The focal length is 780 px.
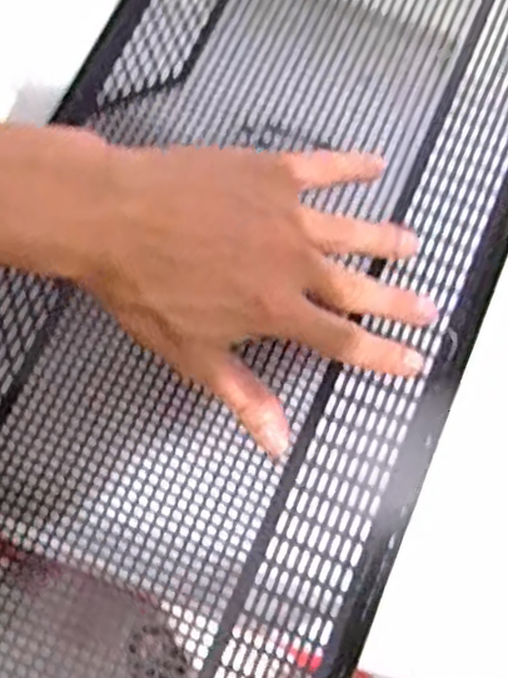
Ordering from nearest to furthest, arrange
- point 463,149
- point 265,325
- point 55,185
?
point 55,185 → point 265,325 → point 463,149

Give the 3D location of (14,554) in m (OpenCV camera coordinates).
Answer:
(-0.106, 0.095, 0.326)

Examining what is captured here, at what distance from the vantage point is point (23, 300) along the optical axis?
1.260 feet

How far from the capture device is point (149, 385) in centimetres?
37.0

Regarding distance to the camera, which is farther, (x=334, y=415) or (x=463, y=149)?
(x=463, y=149)

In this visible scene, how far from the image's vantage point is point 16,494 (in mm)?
339

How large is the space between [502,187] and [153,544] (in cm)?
25.6

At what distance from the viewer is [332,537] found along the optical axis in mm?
348

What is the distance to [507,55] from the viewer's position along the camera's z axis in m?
0.482

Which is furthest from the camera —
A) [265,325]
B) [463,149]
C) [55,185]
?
[463,149]

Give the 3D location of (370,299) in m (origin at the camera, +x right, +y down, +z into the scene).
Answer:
(0.053, -0.016, 0.390)

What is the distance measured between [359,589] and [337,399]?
9.0 centimetres

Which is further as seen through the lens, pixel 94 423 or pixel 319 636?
pixel 94 423

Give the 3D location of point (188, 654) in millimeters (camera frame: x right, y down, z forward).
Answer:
(-27, 134, 315)

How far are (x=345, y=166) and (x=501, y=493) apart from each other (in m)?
0.388

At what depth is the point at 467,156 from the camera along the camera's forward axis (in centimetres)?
44.9

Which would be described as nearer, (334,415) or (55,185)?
(55,185)

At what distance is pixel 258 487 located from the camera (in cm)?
35.3

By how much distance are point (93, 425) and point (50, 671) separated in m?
0.114

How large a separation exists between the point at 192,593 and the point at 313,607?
0.053m

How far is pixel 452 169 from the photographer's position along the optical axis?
44.4 centimetres

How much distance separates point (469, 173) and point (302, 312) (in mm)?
148

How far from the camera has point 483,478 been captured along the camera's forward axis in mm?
670
